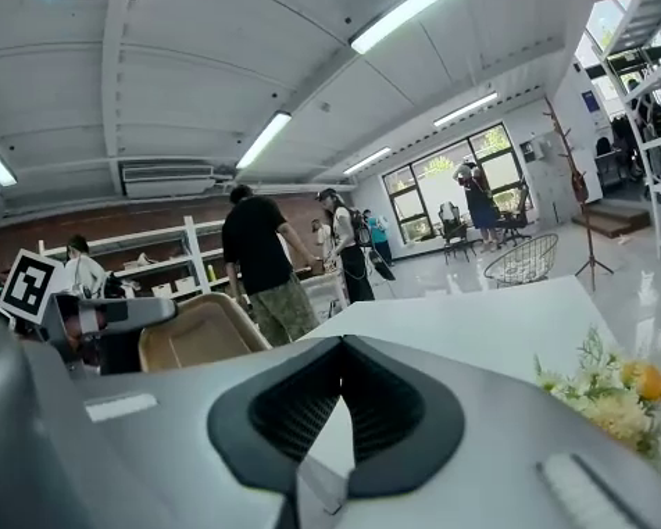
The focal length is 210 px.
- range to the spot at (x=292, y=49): 139.3 centimetres
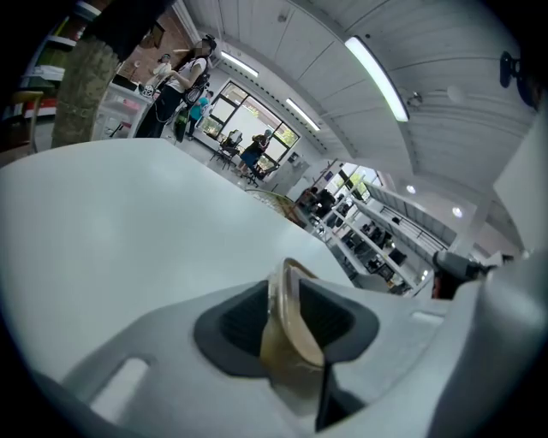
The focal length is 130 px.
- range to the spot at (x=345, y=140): 313.9 centimetres
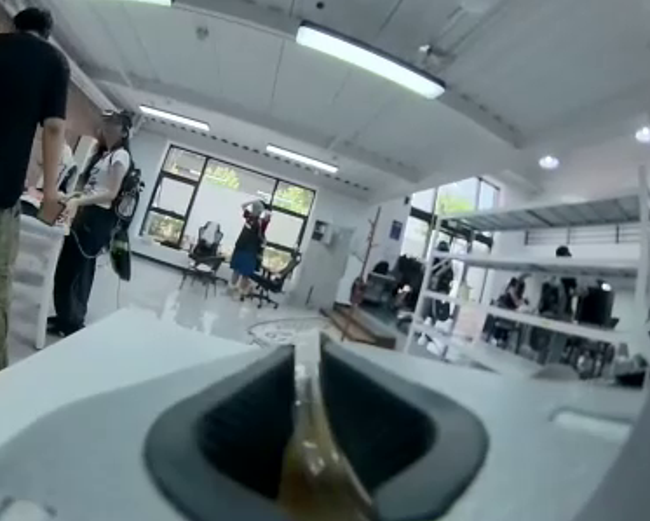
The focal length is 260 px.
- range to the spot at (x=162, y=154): 421.6 centimetres
